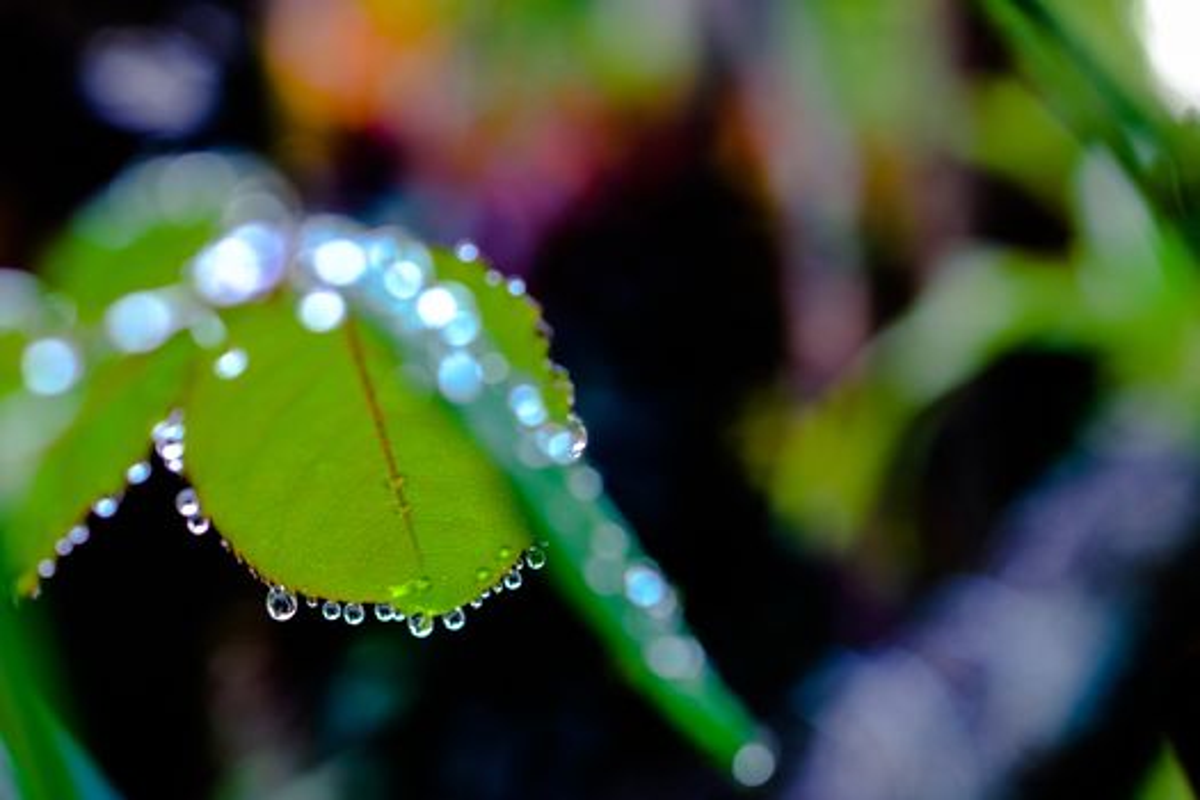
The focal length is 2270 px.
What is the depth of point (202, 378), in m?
0.096
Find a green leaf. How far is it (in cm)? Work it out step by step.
Pixel: (346, 472)
Edges: (204, 366), (492, 581)
Span in the image = sqrt((492 - 204)^2 + (581 - 366)^2) = 359 px
Actual span ≈ 1.6 cm
Depth = focal length * actual span / span in the image = 2270 * 1.6 / 359 = 10.1 cm
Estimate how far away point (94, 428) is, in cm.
9.1
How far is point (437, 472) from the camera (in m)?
0.101
